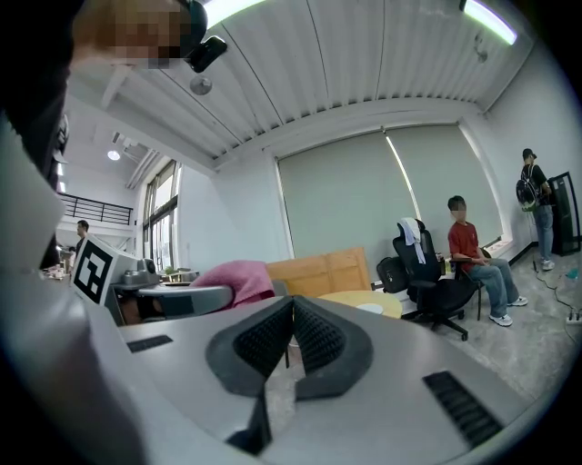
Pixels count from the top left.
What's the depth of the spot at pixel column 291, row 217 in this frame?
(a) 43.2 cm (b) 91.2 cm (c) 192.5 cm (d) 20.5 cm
c
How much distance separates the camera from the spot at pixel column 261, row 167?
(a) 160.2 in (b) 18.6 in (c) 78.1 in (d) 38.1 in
c
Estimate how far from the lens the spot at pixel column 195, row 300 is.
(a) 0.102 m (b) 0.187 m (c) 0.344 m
a
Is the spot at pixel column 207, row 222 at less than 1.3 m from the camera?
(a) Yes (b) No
b
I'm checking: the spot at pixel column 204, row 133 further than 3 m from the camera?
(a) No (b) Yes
a
